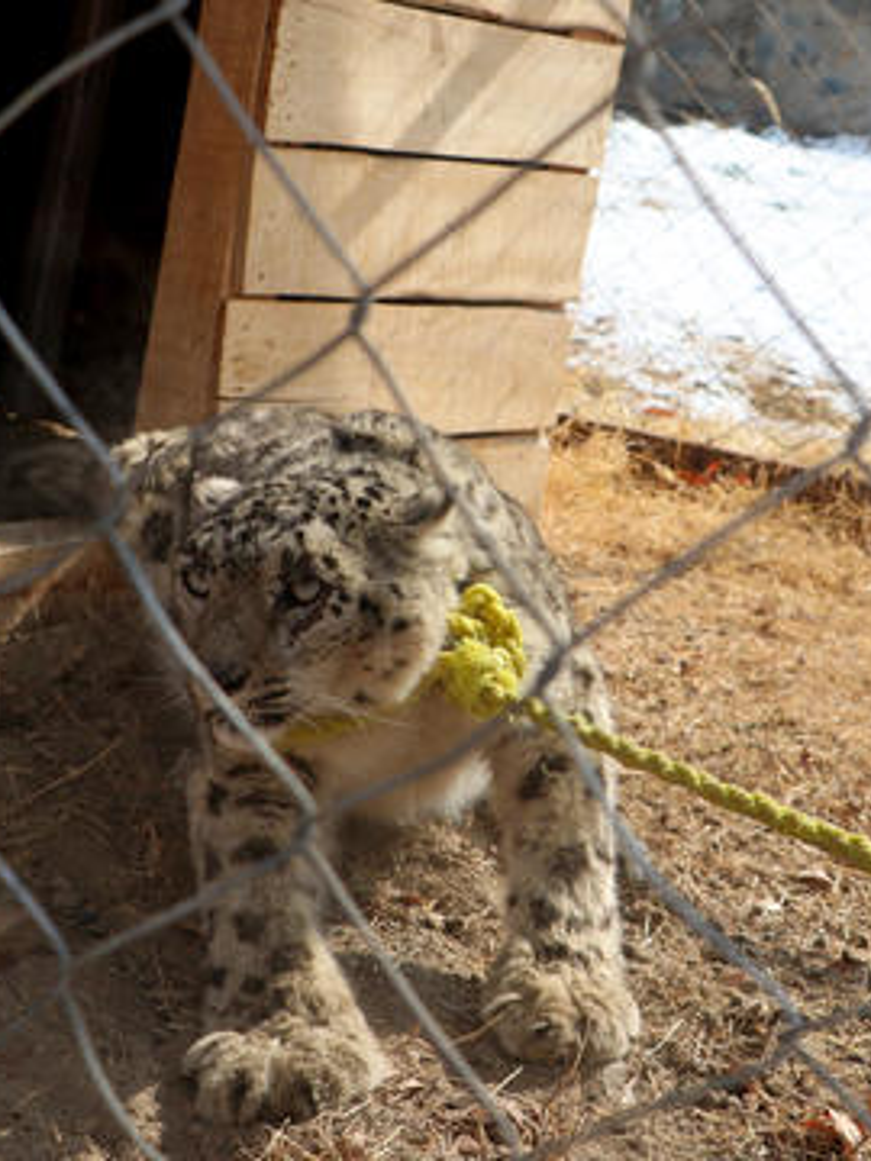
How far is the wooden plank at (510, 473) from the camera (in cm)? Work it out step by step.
Endpoints: (455, 441), (550, 441)
True size ≈ 26.5 cm
Apparent size = 550 − 455 = 95 px
Focal length ≈ 1710 px
Depth = focal length × true size ÷ apparent size = 1710 × 26.5 ÷ 95 = 477.0 cm
